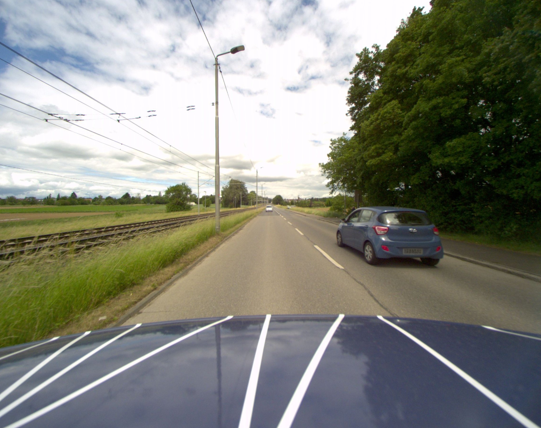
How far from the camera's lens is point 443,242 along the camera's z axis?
12.3 ft

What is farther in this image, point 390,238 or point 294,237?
point 294,237

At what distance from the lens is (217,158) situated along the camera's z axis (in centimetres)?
1012

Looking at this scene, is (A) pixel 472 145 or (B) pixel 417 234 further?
(A) pixel 472 145

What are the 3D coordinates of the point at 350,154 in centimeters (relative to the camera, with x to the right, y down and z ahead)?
(795, -598, 2147)

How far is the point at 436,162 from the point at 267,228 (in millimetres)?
10079

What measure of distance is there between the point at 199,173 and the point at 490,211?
136ft

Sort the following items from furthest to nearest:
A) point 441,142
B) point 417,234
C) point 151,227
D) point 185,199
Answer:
point 185,199, point 151,227, point 441,142, point 417,234

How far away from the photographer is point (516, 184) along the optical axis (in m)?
7.35

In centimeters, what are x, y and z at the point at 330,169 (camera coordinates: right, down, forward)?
(649, -493, 2360)

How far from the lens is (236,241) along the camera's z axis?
34.8ft

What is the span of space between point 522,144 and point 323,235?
8.44 meters

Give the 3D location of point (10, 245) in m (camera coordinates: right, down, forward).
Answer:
(-11.72, 1.39, 9.71)

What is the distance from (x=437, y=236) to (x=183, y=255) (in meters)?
6.44

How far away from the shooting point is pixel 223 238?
10.4 metres

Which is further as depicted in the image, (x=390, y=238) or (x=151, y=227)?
(x=151, y=227)

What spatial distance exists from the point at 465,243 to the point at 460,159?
6.56 metres

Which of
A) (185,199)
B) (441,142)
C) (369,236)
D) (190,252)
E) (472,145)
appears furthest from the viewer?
(185,199)

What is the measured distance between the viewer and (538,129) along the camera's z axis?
22.4ft

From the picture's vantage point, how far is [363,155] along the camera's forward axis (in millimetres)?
13964

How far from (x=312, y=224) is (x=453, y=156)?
11.3 m

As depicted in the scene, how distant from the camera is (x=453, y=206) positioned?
1192 cm

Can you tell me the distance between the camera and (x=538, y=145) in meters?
6.93
